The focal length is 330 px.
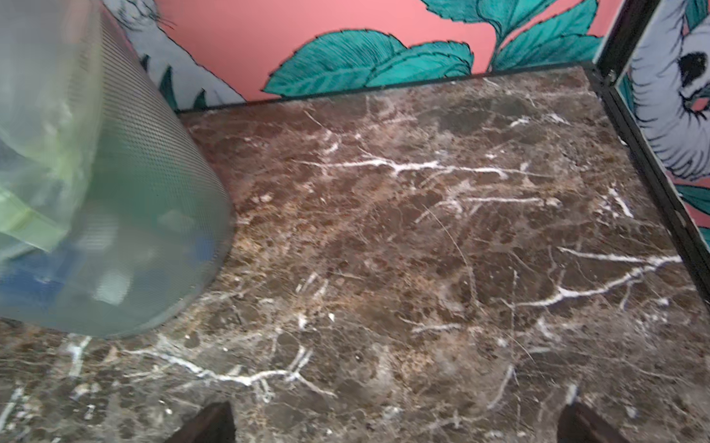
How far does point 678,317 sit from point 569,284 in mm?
96

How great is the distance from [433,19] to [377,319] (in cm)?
39.4

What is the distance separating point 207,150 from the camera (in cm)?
50.0

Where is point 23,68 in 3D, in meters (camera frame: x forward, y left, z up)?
(0.177, 0.154, 0.067)

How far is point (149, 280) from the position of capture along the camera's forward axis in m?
0.322

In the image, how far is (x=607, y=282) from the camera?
294 millimetres

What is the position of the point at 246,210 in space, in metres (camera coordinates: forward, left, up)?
(0.430, 0.132, 0.012)

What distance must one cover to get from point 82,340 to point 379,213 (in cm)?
34.3

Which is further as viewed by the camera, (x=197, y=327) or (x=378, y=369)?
(x=197, y=327)

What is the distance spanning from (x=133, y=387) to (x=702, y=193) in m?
0.653

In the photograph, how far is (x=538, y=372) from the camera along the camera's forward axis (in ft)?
0.882

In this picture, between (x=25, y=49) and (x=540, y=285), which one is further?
(x=540, y=285)

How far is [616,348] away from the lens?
0.264m

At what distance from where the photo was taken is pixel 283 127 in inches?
19.46

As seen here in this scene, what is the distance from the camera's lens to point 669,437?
0.738 ft

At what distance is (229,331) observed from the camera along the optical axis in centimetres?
35.1

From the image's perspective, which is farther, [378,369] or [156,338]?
[156,338]
